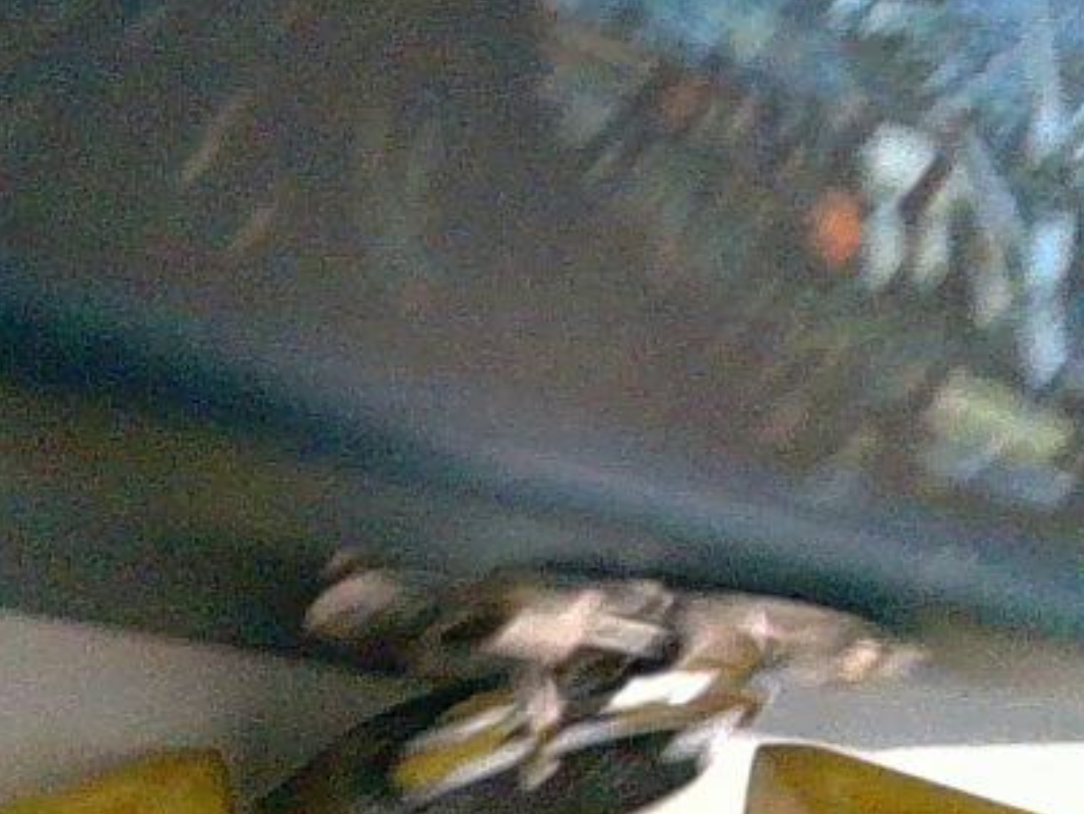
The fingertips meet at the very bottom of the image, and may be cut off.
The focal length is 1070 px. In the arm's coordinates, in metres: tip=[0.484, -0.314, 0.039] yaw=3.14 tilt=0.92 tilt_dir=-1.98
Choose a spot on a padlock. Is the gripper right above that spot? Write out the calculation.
Padlock: at (539, 712)
Going straight down, the gripper lands at: (489, 802)
Gap right in the picture ≈ -0.008 m (as if seen from straight overhead; perspective puts the point's pixel right of the landing spot)
Gap up in the picture ≈ 0.006 m
Picture right, in the arm's axes = (cos(yaw), sin(yaw)) = (cos(3.14), sin(3.14)) = (-1.000, 0.002)
Picture up, in the arm's axes = (-sin(yaw), cos(yaw)) = (-0.002, -1.000)
Move = gap right * picture right + gap up * picture up = -0.008 * (-1.000, 0.002) + 0.006 * (-0.002, -1.000) = (0.008, -0.006) m
Goal = tip + move = (0.484, -0.314) + (0.008, -0.006) = (0.492, -0.320) m
Distance to move = sqrt(0.008^2 + (-0.006)^2) = 0.010 m
Lined up (within 0.02 m)? 0.010 < 0.02, so yes
